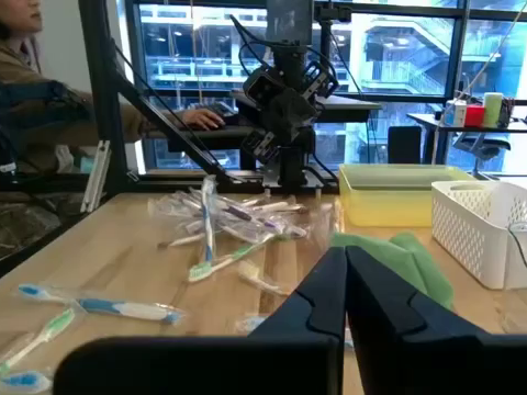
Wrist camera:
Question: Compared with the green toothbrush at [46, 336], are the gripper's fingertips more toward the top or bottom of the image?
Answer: Top.

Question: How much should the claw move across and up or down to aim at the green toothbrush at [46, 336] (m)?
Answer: Left 0.262 metres; down 0.181 metres.

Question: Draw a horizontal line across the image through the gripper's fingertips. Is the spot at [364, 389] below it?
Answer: Yes.

